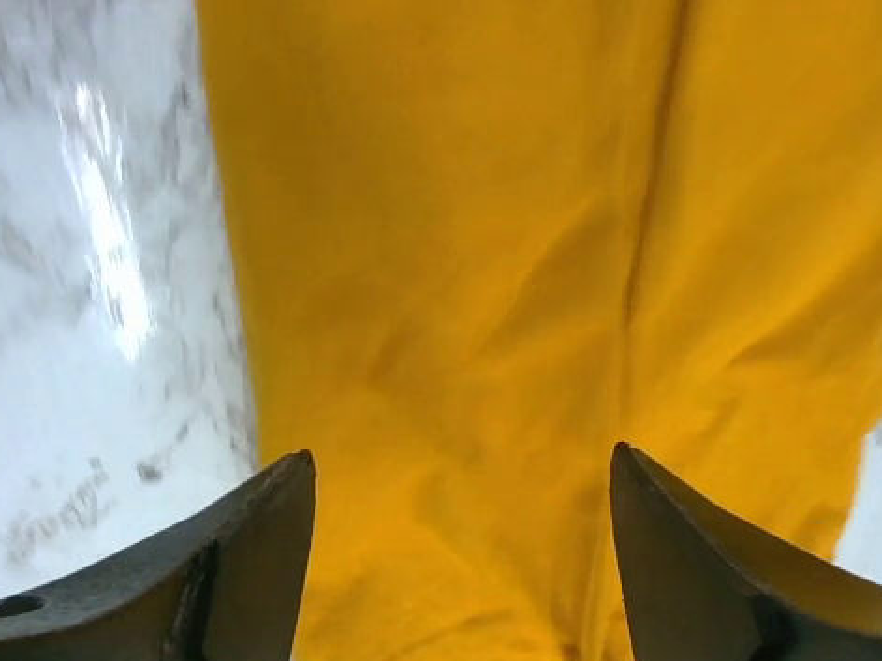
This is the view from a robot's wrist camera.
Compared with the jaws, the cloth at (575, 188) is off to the right.
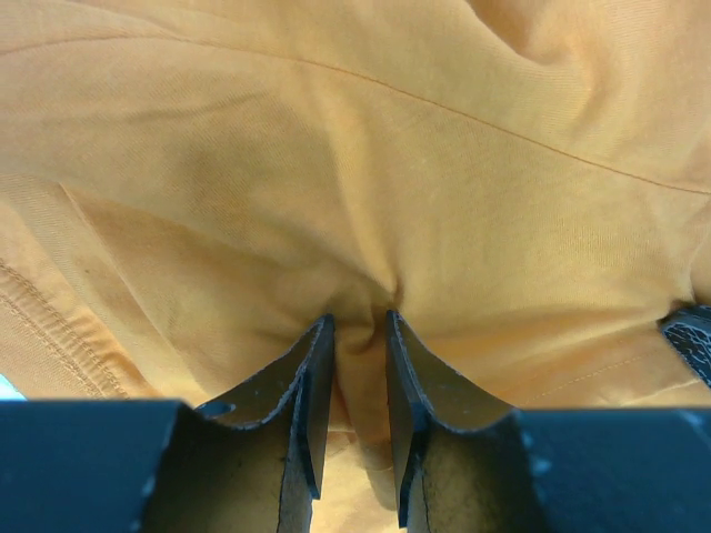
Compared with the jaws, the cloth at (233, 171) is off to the left.
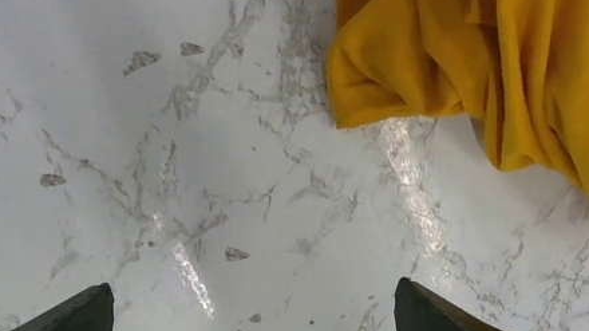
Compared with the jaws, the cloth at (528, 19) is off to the right.
